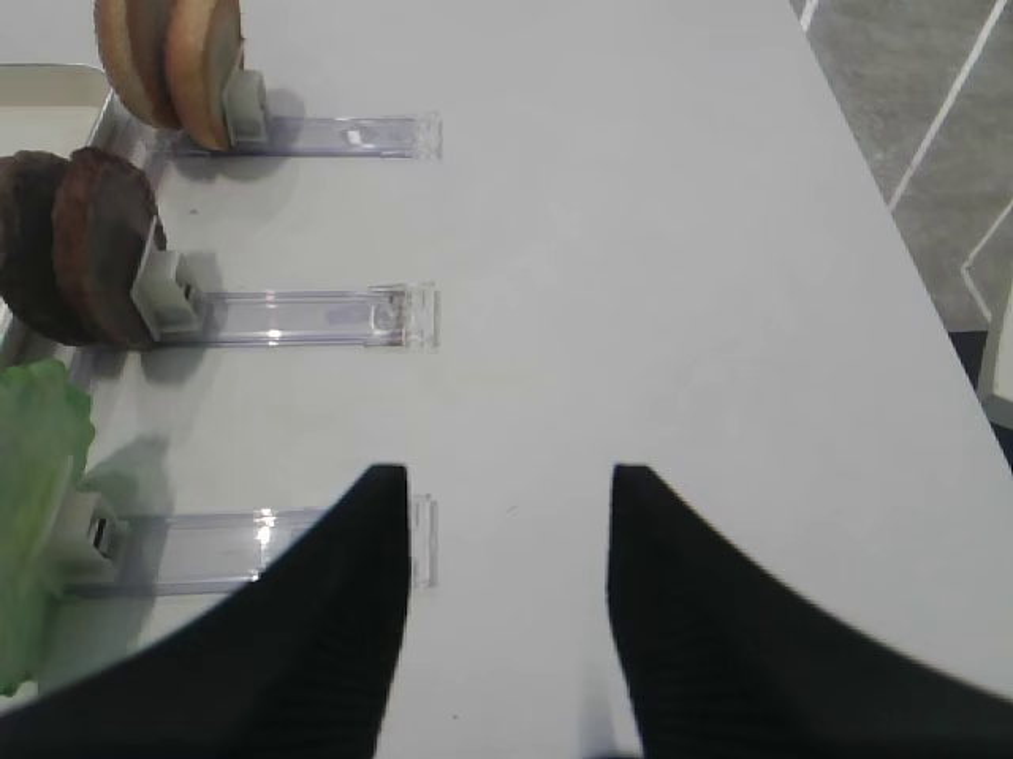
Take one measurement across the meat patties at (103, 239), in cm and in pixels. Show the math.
Physical size ≈ 8.3 cm
Opposite edges: (100, 341), (107, 151)
Apparent size = √((107 − 100)² + (341 − 151)²) = 190 px
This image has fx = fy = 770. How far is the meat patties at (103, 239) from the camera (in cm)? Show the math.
Distance from the camera = focal length × physical size ÷ apparent size = 770 × 8.3 ÷ 190 = 33.6 cm
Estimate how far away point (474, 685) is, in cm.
30.2
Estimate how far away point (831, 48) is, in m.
1.99
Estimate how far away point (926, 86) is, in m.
1.91
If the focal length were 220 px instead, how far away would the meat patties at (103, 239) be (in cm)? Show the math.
Distance from the camera = focal length × physical size ÷ apparent size = 220 × 8.3 ÷ 190 = 9.6 cm
